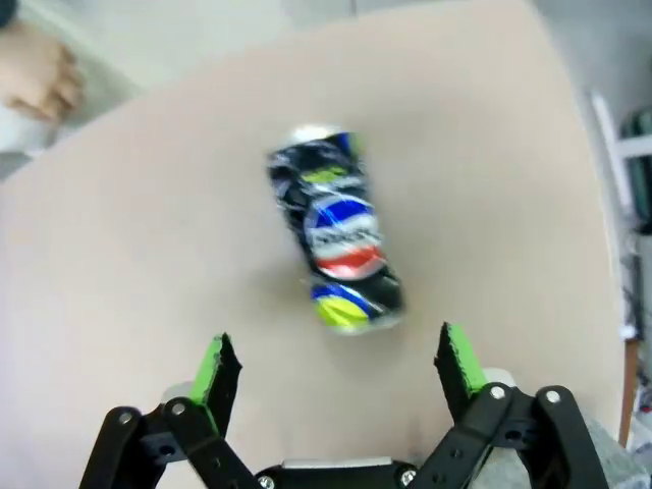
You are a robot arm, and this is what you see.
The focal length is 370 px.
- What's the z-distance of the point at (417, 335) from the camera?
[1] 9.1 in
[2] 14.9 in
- [1] 9.1 in
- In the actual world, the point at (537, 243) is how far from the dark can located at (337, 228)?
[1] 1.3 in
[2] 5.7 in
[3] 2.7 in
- [2] 5.7 in
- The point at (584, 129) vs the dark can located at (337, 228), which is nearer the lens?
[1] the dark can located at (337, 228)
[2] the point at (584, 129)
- [1] the dark can located at (337, 228)
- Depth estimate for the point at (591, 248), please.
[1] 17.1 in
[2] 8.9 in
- [2] 8.9 in
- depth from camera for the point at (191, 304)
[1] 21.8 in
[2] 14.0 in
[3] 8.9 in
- [3] 8.9 in
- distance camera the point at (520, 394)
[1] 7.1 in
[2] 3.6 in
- [2] 3.6 in
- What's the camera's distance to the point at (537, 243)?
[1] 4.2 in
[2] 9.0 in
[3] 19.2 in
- [2] 9.0 in
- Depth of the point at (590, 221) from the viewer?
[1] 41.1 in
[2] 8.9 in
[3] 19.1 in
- [2] 8.9 in
